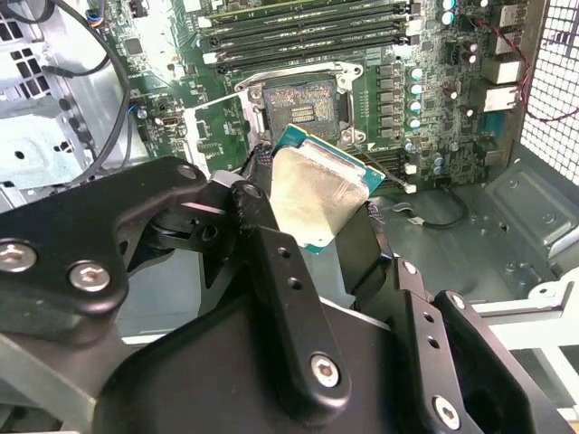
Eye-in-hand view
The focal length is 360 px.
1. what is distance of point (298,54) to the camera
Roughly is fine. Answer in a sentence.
The estimated depth of point (298,54) from the camera is 273 mm.
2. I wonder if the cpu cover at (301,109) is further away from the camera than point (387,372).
Yes
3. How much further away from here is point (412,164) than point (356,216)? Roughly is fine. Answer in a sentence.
Measured from the camera, point (412,164) sits behind point (356,216) by 159 mm.
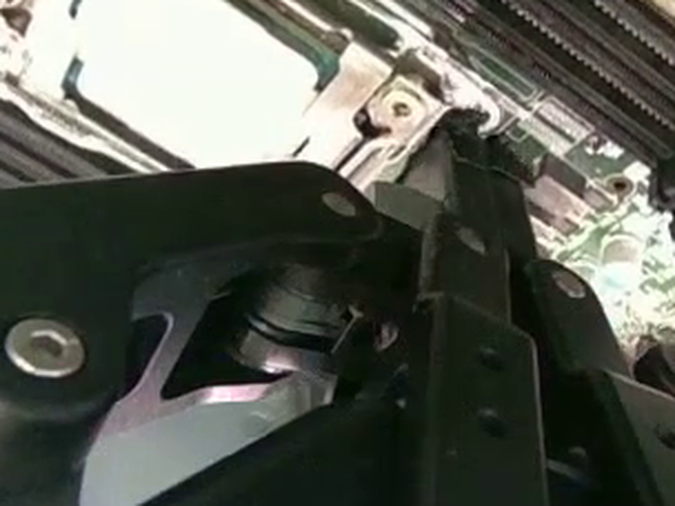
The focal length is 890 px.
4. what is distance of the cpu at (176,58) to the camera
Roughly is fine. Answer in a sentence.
The estimated depth of the cpu at (176,58) from the camera is 167 mm.
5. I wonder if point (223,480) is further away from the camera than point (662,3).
No
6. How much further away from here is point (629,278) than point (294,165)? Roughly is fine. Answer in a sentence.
Measured from the camera, point (629,278) sits behind point (294,165) by 65 mm.
